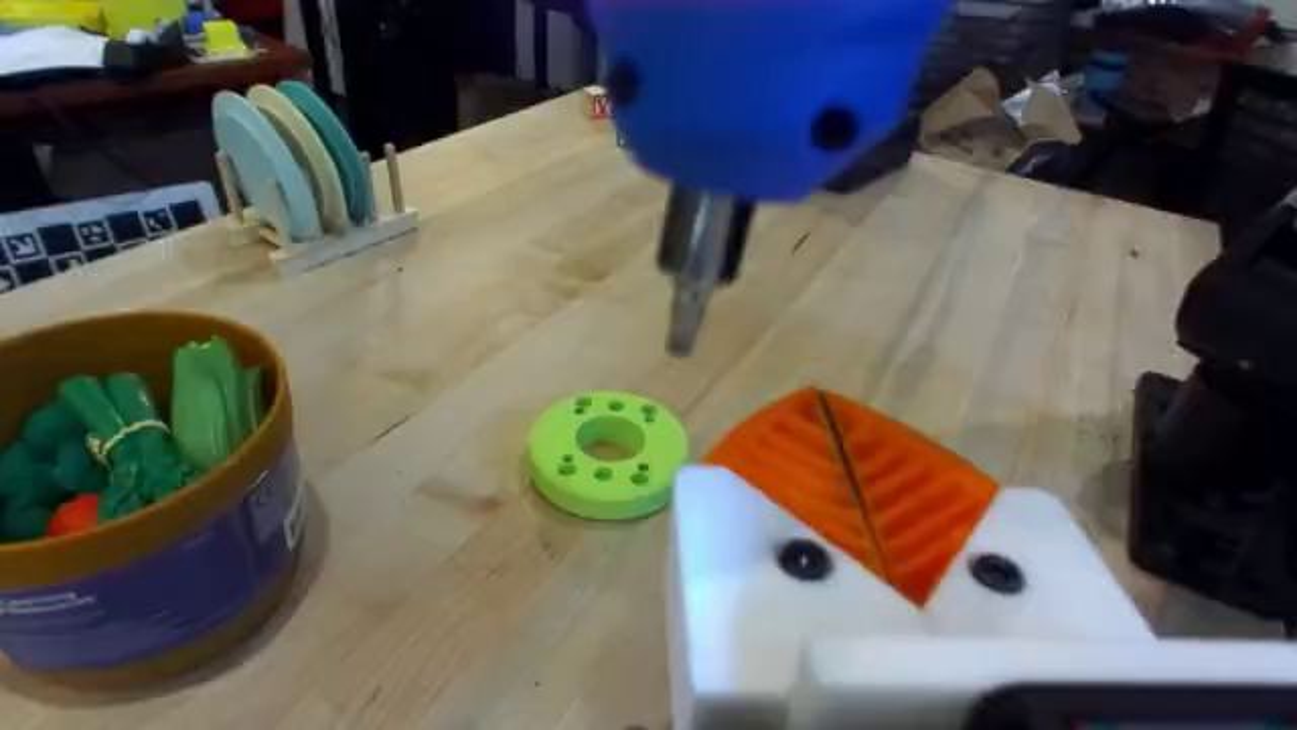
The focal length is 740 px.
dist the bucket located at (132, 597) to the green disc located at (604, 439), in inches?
Around 9.1 inches.
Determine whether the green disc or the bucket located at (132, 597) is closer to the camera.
The bucket is closest.
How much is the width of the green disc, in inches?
About 3.3 inches across.
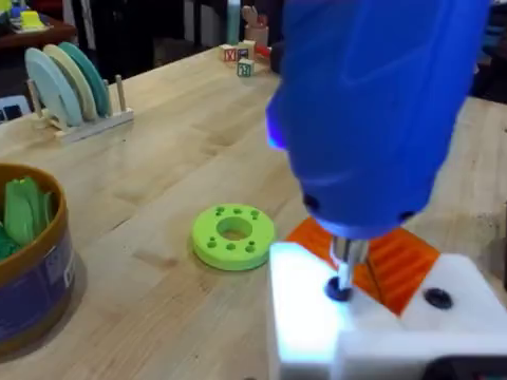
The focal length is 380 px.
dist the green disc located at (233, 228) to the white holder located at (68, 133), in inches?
Around 12.1 inches.
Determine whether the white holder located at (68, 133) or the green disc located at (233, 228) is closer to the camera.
The green disc is closest.
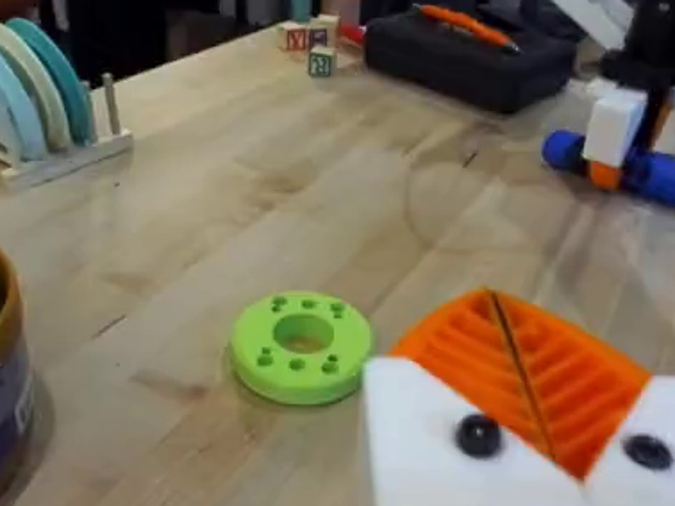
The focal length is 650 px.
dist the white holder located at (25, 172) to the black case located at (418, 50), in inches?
Around 19.3 inches.
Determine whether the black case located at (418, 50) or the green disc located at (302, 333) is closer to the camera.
The green disc is closest.
